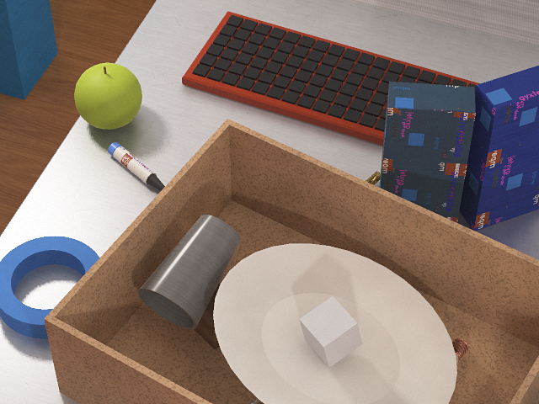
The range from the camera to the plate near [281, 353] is 1.22 m.
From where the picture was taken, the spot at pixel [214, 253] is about 1.27 m away.
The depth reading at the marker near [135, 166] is 1.46 m.
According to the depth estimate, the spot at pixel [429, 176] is 1.35 m from the camera.
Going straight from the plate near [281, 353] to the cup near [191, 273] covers 0.12 m.
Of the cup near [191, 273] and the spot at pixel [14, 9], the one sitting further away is the spot at pixel [14, 9].
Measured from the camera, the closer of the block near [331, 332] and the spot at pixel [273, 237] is the block near [331, 332].
